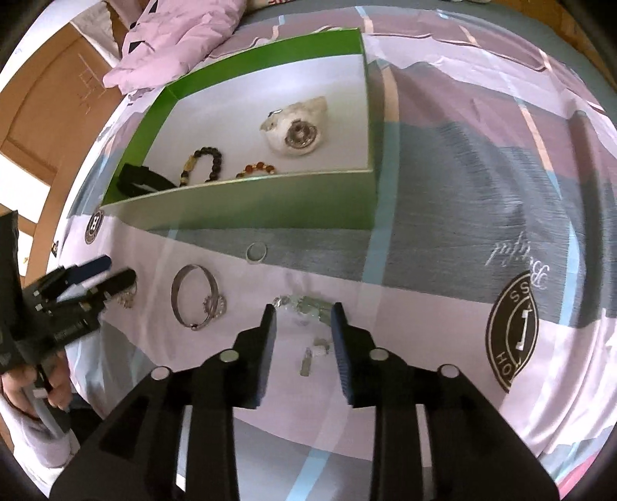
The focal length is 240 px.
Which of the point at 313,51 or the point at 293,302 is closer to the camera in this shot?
the point at 293,302

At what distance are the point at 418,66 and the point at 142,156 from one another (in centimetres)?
36.3

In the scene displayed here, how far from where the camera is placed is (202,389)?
0.061 m

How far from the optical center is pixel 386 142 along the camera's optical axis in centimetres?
18.9

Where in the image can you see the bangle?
(197, 299)

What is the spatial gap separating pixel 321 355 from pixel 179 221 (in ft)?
0.567

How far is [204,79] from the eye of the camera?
0.236 metres

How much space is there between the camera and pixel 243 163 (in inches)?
8.95

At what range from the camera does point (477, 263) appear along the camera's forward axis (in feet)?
0.457

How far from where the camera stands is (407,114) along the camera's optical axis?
0.631 ft

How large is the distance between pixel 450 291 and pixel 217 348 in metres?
0.186

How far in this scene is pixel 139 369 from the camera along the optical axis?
192mm

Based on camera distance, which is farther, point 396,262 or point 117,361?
point 117,361

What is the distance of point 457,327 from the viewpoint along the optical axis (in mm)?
132

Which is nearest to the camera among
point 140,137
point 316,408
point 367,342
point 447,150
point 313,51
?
point 367,342

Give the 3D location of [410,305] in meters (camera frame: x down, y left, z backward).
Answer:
(0.037, -0.072, -0.147)

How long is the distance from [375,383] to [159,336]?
0.718 feet

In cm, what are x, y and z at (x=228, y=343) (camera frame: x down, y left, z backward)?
(7.5, 6.2, -17.5)
